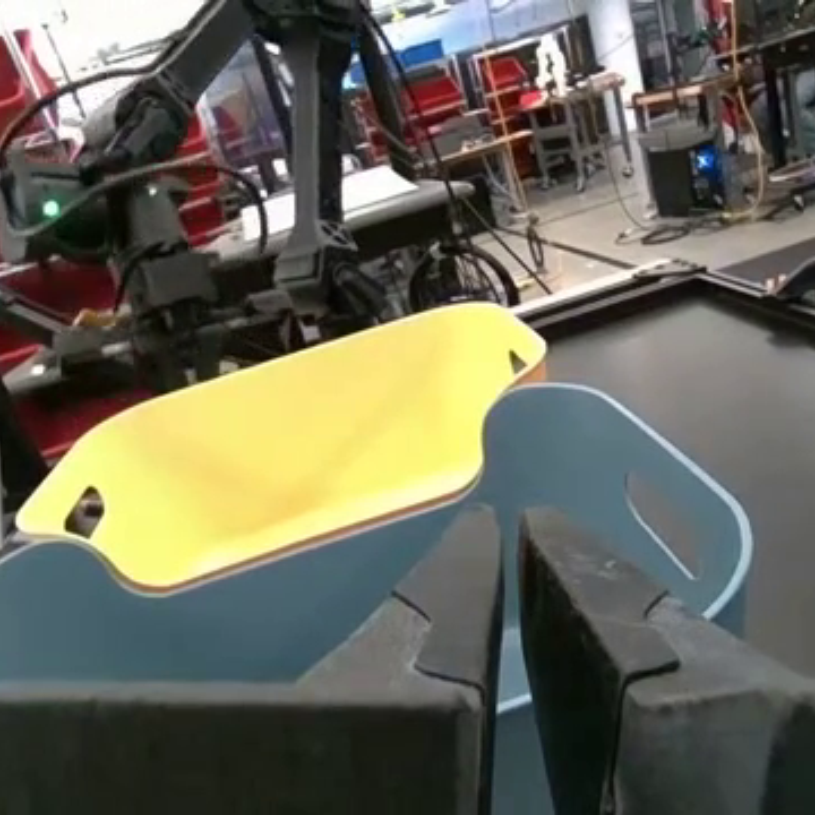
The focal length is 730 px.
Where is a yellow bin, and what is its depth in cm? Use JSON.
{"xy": [320, 442], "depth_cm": 54.2}
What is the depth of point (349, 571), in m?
0.352
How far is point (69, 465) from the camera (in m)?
0.419
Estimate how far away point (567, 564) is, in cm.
8.1
